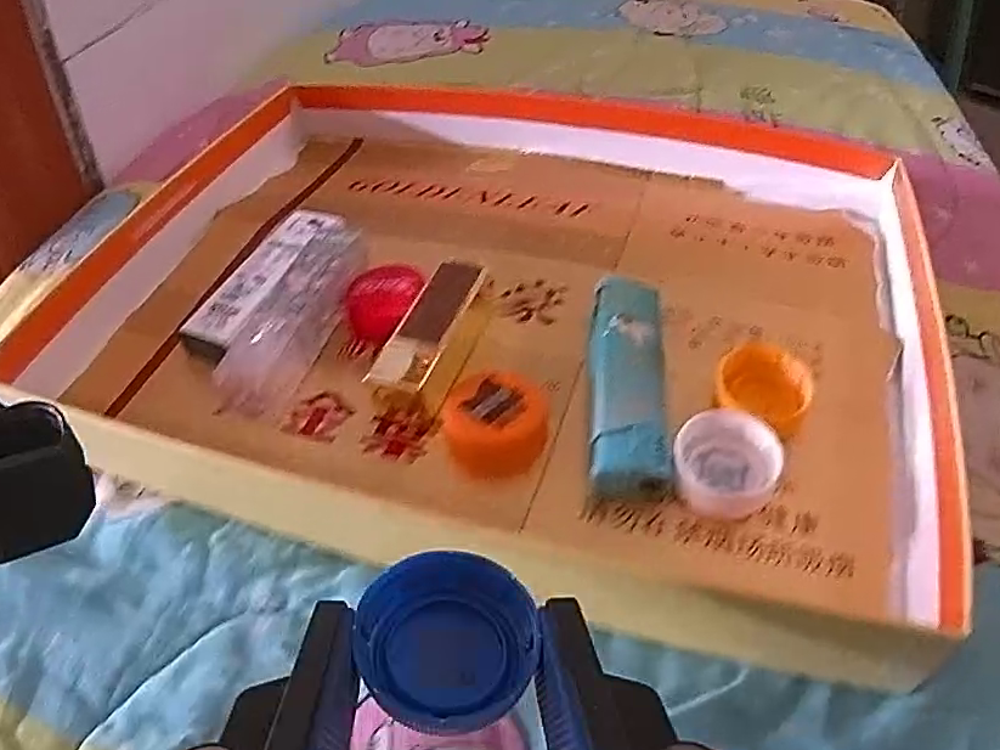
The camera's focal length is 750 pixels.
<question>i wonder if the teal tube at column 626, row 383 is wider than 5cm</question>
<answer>No</answer>
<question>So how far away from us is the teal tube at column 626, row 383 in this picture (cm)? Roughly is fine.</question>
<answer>21cm</answer>
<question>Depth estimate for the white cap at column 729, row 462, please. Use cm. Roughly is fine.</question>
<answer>20cm</answer>
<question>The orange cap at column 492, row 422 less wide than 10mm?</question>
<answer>No</answer>
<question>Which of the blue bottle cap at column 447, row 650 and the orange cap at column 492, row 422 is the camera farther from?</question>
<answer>The orange cap</answer>
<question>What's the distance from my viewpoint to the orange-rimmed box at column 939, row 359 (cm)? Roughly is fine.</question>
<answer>19cm</answer>
